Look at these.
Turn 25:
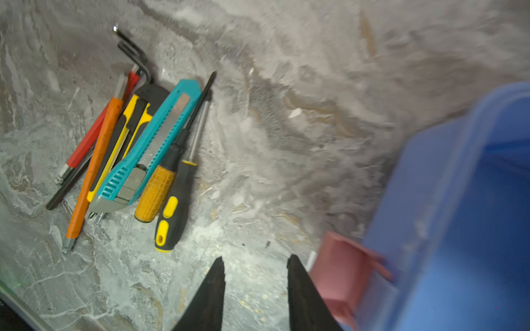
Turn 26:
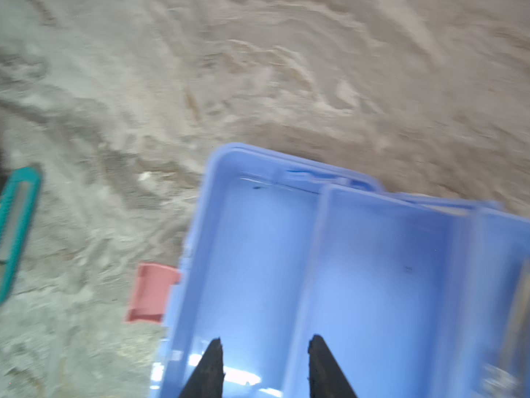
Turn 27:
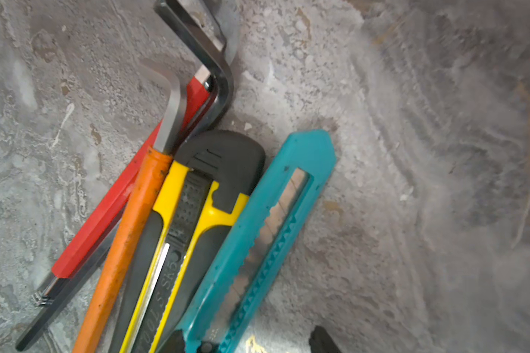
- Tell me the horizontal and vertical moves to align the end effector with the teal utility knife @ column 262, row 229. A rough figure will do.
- The move is 10mm right and 27mm up.
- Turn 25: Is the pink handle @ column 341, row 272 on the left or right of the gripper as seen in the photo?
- I'd say right.
